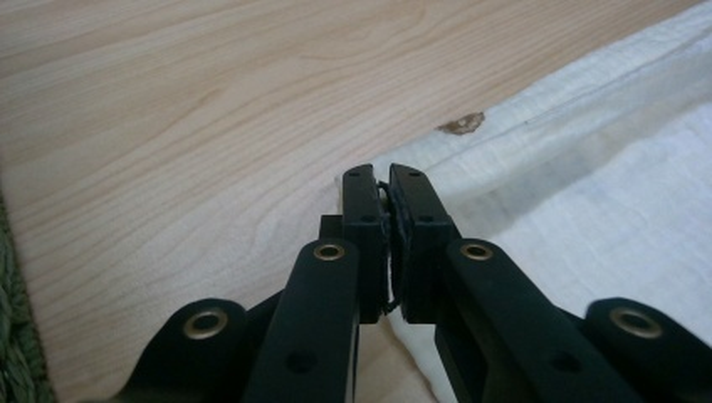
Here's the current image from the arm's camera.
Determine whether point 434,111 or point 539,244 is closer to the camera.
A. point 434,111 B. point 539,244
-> B
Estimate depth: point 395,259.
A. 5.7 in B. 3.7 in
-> B
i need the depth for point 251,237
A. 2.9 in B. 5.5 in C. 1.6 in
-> B
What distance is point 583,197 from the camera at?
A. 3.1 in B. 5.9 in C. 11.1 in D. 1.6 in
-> B
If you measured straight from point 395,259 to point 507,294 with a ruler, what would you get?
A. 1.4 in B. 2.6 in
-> A
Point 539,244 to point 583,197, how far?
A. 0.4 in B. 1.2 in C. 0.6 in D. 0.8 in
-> B
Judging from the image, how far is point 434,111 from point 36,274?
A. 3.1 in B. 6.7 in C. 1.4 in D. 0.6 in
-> B
